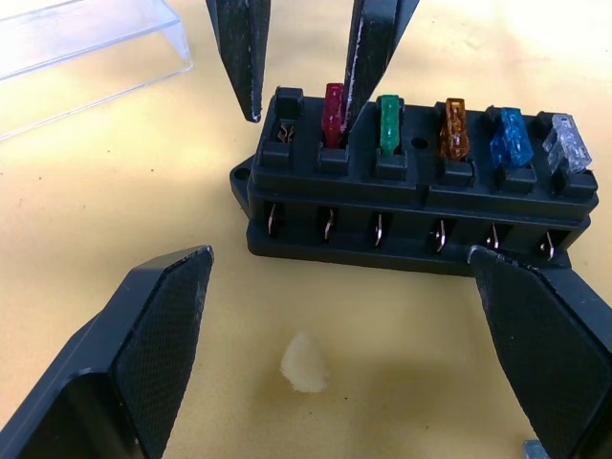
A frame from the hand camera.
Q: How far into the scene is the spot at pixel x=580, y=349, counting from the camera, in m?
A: Its depth is about 0.060 m.
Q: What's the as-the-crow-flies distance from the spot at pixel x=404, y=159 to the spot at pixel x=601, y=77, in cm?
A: Close to 14.4 cm.
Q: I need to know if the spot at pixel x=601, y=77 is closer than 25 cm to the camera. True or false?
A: True.
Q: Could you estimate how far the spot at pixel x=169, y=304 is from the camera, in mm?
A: Maybe 73 mm.
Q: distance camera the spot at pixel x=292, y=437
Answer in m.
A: The spot at pixel x=292, y=437 sits about 0.093 m away.
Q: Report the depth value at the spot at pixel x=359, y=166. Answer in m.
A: Roughly 0.104 m from the viewpoint.
